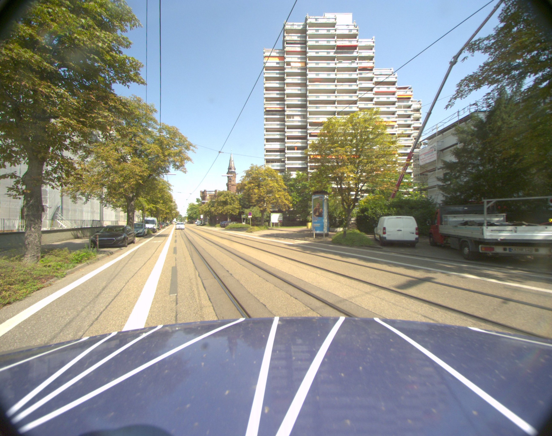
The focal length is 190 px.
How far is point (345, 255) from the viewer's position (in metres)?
8.61

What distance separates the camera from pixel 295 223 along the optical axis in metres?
42.1

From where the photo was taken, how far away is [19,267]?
5.72 metres

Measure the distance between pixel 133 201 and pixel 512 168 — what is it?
2740cm

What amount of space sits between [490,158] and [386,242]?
8881mm

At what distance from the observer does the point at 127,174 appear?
47.3 feet

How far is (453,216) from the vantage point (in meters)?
8.89

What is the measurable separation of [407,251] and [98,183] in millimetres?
19839

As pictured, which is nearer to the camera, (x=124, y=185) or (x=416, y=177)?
(x=124, y=185)

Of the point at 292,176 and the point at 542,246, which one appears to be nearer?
the point at 542,246

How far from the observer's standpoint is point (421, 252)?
30.3 feet

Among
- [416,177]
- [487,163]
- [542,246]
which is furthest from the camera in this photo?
[416,177]

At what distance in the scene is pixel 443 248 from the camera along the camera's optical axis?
33.1 feet

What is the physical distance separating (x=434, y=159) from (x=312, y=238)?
19.7 metres

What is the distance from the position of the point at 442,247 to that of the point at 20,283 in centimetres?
1623

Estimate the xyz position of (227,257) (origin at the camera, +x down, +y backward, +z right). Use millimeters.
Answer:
(1706, -8969, -2312)

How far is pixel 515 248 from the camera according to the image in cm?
620

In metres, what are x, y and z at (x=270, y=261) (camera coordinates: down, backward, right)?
(1.66, -7.88, -0.25)

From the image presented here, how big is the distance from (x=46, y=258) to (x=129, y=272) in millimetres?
3299

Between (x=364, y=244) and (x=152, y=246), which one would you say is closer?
(x=364, y=244)

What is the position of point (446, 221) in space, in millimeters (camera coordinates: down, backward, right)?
(63, -9225, 8070)

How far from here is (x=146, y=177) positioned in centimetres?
1864

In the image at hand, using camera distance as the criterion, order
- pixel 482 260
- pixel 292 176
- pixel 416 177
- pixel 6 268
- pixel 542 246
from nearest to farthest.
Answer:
pixel 6 268 → pixel 542 246 → pixel 482 260 → pixel 416 177 → pixel 292 176
